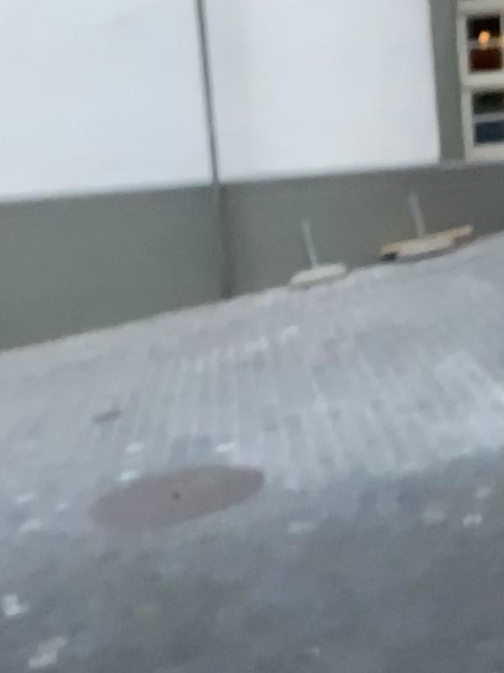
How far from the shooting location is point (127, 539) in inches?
182

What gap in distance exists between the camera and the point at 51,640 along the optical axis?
3.86m

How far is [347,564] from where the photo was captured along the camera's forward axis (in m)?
4.03

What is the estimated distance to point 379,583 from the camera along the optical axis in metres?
3.84
